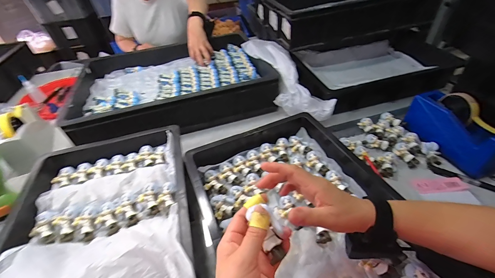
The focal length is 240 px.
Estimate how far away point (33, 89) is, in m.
0.876
